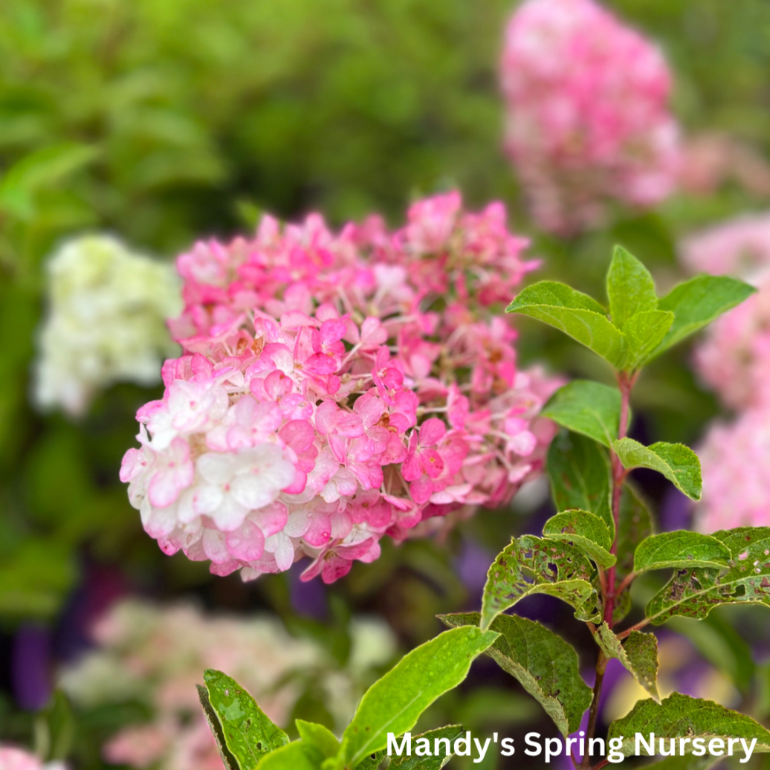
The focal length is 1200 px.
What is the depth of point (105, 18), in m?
0.99
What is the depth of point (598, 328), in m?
0.48
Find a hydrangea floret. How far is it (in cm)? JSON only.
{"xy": [340, 392], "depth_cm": 47.6}
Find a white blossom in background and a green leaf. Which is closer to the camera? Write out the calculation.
White blossom in background: at (102, 321), depth ≈ 77.4 cm
Green leaf: at (537, 666), depth ≈ 47.6 cm
Compare the depths: 47.6 < 77.4
Answer: green leaf
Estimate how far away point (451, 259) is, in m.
0.58
